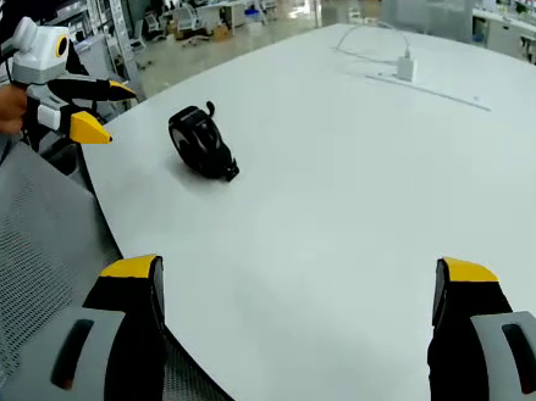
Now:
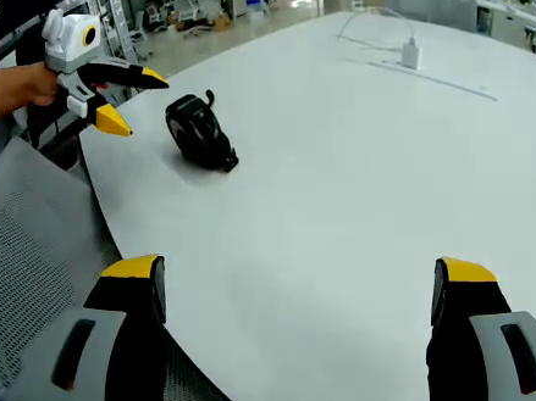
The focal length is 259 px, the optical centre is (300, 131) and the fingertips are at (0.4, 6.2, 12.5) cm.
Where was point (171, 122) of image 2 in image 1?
[174, 132]
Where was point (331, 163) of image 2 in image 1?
[329, 173]
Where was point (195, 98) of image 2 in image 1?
[198, 109]
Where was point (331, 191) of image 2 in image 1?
[329, 200]
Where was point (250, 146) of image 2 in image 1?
[252, 155]
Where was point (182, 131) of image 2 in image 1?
[185, 141]
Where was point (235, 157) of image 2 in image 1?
[236, 167]
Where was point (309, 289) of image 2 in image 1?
[308, 295]
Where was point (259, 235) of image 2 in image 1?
[260, 242]
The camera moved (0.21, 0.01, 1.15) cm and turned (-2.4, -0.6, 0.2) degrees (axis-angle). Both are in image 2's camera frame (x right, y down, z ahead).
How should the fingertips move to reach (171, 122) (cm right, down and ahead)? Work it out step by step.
Same point in image 1: (174, 132)
Lens distortion: too large to triangulate
Depth by eye ≈ 30.1 cm
Right of the camera ≈ -16.4 cm
Down from the camera ≈ -1.2 cm
Offset = (right, down, depth) - fingertips = (-16.4, -1.2, 30.1) - (0.4, 6.2, 12.5) = (-16.8, -7.4, 17.6) cm
Between the fingers? no
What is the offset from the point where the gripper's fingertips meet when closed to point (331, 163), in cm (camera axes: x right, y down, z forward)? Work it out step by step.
Same point in image 1: (329, 173)
Lens distortion: small
Corrected for the turn = (329, 173) rotated by (2.4, 0.6, -0.2) degrees = (332, 162)
Disparity in x = 332 - 331 = 1 px, too small to triangulate
Depth by eye ≈ 31.0 cm
Right of the camera = (x - centre x) · depth / focal length = (331 - 300) · 31.0 / 259 = 3.7 cm
Down from the camera = (y - centre y) · depth / focal length = (163 - 131) · 31.0 / 259 = 3.8 cm
Offset = (right, down, depth) - fingertips = (3.7, 3.8, 31.0) - (0.4, 6.2, 12.5) = (3.3, -2.4, 18.5) cm
Between the fingers? no
